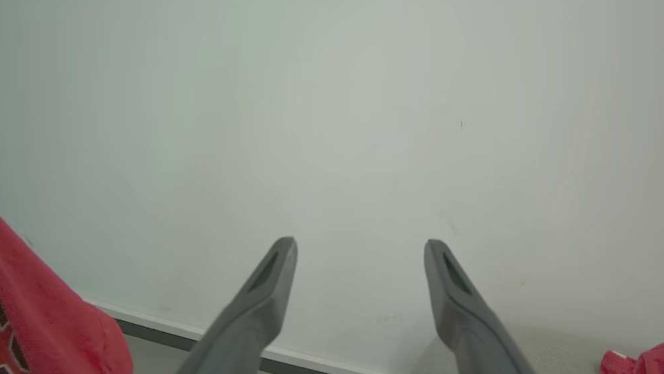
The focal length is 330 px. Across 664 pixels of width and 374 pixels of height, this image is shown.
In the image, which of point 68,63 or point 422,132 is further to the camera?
point 68,63

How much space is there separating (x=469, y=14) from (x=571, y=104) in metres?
0.206

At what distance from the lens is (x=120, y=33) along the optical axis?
0.626 m

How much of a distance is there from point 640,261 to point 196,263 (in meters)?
0.844

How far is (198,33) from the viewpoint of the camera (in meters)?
0.593

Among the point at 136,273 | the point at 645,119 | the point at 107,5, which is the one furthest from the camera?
the point at 136,273

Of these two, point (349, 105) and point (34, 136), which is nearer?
point (349, 105)

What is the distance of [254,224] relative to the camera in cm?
64.5

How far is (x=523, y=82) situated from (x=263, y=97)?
420mm

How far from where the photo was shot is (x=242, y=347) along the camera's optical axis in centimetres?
7.3

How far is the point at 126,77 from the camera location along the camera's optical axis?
25.22 inches

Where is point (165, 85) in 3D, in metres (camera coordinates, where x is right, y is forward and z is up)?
(-0.294, 0.626, 0.179)

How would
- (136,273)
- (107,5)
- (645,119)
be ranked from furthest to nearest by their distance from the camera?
(136,273), (107,5), (645,119)

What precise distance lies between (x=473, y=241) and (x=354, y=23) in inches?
16.07

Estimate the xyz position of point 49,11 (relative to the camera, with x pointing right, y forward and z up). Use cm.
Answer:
(-51.3, 64.9, 31.8)

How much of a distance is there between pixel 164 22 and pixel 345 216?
45.0cm

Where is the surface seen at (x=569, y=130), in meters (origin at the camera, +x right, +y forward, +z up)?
(0.371, 0.482, 0.091)

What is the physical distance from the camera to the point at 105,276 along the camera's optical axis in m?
0.760

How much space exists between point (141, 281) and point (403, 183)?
2.030 ft

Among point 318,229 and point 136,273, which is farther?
point 136,273

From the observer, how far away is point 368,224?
0.591 meters

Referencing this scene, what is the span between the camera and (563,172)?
0.495 meters

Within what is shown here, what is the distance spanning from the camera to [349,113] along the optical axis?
56.0 cm
